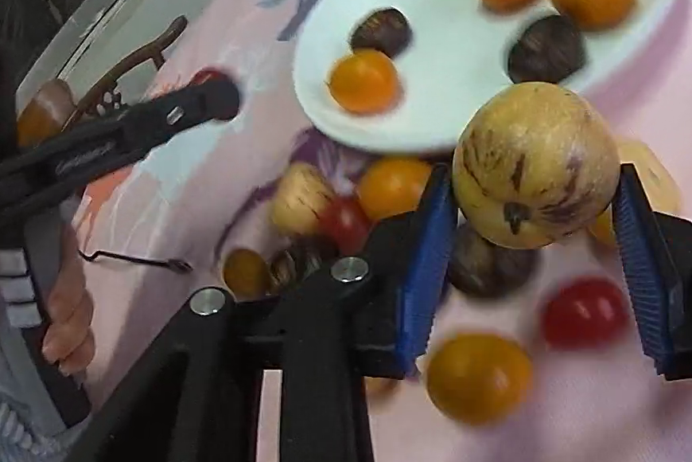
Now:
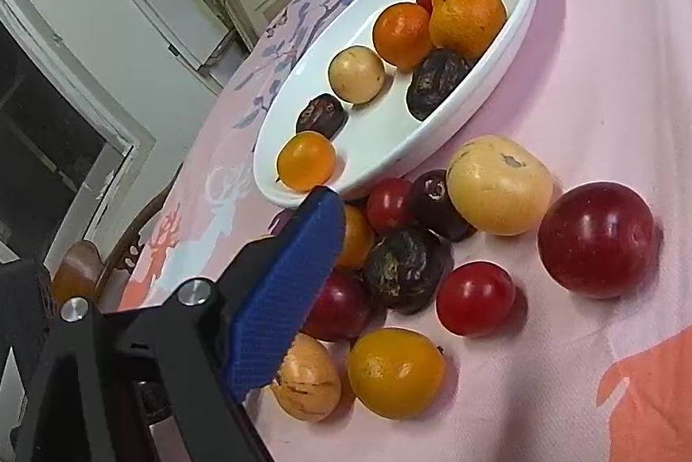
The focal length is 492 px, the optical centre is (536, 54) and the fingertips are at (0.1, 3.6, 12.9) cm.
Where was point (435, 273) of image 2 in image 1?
[531, 270]
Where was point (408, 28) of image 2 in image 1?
out of view
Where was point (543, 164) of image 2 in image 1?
[670, 175]
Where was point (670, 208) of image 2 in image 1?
out of view
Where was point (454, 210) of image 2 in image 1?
[575, 214]
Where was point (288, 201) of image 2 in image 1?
[335, 122]
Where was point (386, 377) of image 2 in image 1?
[476, 382]
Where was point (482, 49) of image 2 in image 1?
[605, 23]
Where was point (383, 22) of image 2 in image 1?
out of view
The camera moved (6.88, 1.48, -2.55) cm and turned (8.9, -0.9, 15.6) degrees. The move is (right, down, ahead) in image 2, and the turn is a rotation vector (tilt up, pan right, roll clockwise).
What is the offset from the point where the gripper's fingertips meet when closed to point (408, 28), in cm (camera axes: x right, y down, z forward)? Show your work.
In image 1: out of view, so can't triangulate
Depth: about 31.6 cm
Right of the camera: about -8.4 cm
Down from the camera: about -1.7 cm
From the fingertips = (right, down, depth) - fingertips = (-8.4, -1.7, 31.6) - (0.1, 3.6, 12.9) = (-8.5, -5.3, 18.7) cm
Would closing now pinch that exact spot? no
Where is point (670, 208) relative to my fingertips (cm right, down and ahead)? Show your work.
In image 1: out of view, so can't triangulate
Depth: about 16.4 cm
Right of the camera: about 4.8 cm
Down from the camera: about 5.4 cm
From the fingertips = (right, down, depth) - fingertips = (4.8, 5.4, 16.4) - (0.1, 3.6, 12.9) = (4.7, 1.8, 3.5) cm
Would closing now pinch that exact spot? no
